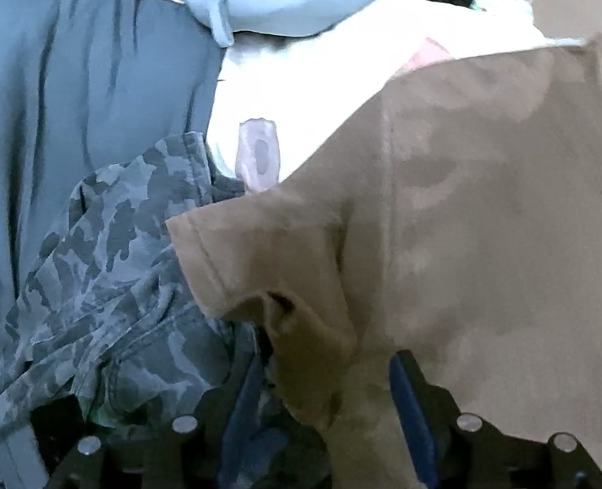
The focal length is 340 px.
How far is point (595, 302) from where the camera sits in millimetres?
123

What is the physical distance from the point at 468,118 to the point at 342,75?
0.112 metres

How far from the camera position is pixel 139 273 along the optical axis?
0.855 feet

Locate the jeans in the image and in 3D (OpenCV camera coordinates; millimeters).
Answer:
(103, 293), at (-173, 39, 258)

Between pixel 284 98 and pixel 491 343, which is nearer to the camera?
pixel 491 343

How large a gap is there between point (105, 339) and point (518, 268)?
0.915 ft

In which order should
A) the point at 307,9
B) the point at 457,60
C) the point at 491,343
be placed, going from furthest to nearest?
the point at 307,9 > the point at 457,60 > the point at 491,343

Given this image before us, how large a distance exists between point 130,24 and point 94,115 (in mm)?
116

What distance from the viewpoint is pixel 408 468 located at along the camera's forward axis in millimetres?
151

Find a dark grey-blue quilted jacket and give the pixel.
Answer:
(49,118)

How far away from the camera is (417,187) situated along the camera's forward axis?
0.192 meters

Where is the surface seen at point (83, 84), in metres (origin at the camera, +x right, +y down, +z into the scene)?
(-0.245, -0.181, 0.290)

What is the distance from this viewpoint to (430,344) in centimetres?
16.8

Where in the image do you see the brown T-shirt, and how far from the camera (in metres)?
(517, 227), 0.160 metres

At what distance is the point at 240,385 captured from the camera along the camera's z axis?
92mm

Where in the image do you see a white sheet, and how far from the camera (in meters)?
[324,79], 0.262 meters

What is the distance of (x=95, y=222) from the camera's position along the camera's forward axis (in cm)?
30.5

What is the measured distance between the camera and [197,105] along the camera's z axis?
33.9cm

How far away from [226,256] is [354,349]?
93 millimetres

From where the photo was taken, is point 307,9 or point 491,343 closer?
point 491,343

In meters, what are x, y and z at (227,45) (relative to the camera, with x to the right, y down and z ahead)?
(-0.070, -0.181, 0.265)
